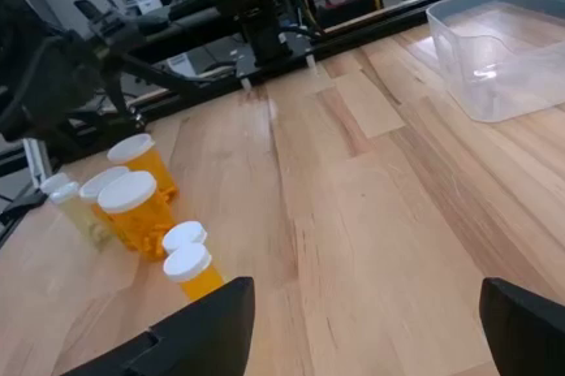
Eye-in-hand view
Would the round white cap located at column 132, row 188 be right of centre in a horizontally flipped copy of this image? Yes
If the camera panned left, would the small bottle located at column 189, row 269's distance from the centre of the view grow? No
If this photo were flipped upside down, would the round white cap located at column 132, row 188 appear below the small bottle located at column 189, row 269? Yes
